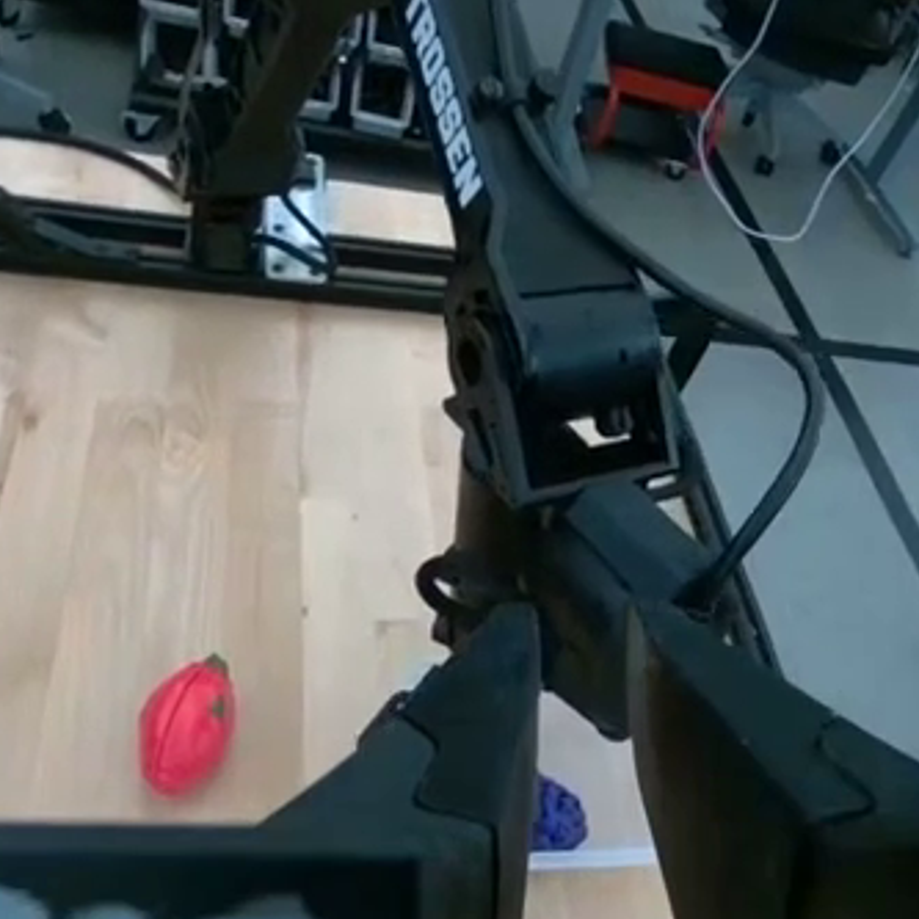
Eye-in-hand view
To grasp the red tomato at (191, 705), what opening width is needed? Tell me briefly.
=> The real-world width of the red tomato at (191, 705) is close to 1.8 inches.
